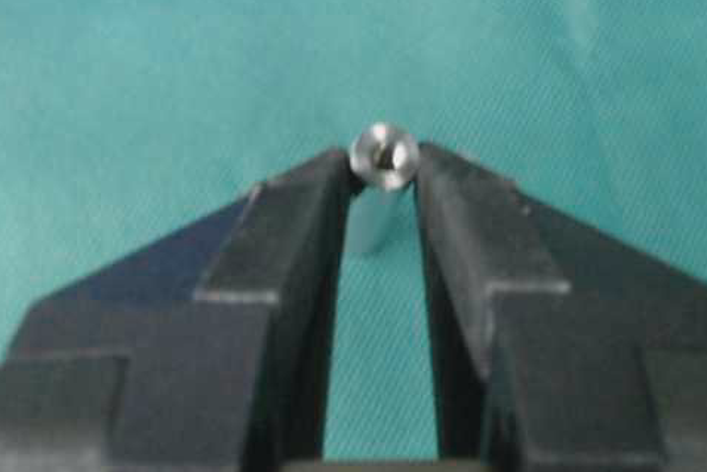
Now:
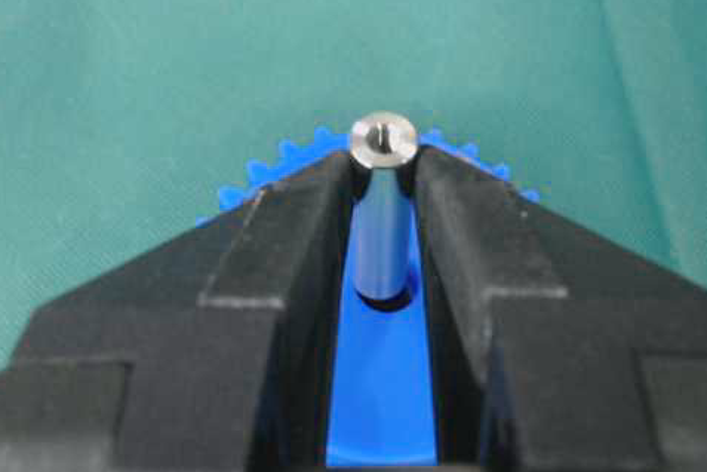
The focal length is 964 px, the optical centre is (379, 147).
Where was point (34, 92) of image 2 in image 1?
out of view
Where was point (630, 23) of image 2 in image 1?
out of view
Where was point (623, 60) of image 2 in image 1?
out of view
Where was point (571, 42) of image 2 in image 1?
out of view
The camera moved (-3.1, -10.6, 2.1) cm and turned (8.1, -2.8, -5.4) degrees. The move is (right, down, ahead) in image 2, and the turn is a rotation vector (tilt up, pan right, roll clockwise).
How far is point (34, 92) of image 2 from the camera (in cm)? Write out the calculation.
Same point in image 1: out of view, so can't triangulate
Depth ≈ 21.5 cm
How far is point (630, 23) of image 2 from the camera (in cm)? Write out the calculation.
Same point in image 1: out of view, so can't triangulate
Depth ≈ 23.2 cm
